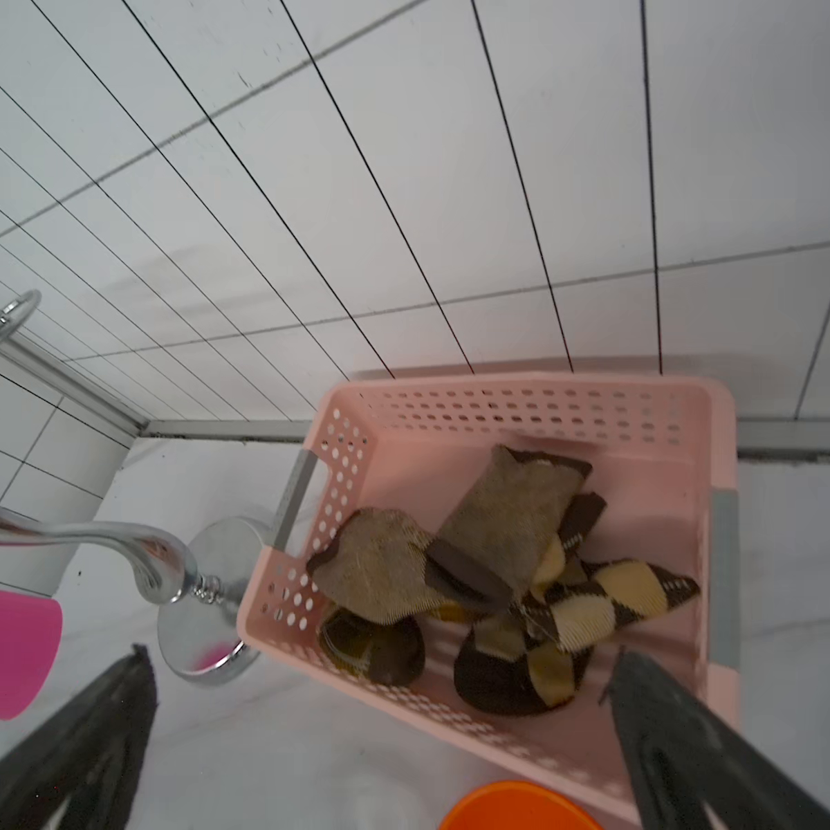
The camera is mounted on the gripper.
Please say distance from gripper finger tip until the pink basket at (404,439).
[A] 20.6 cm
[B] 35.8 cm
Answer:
B
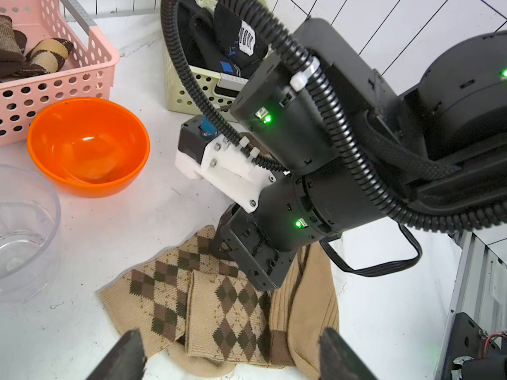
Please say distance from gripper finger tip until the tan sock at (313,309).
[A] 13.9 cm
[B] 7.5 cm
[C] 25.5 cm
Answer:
C
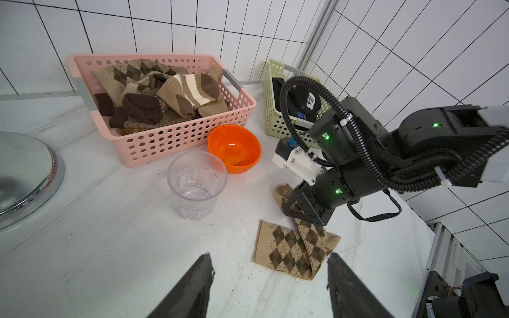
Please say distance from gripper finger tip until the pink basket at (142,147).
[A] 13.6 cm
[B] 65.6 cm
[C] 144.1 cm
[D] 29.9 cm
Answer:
D
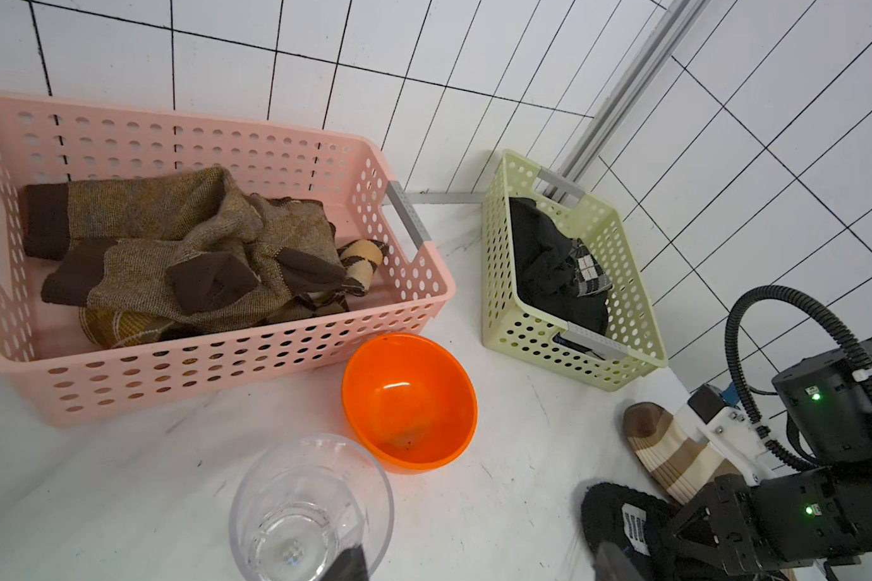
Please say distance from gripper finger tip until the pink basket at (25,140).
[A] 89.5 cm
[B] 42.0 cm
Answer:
B
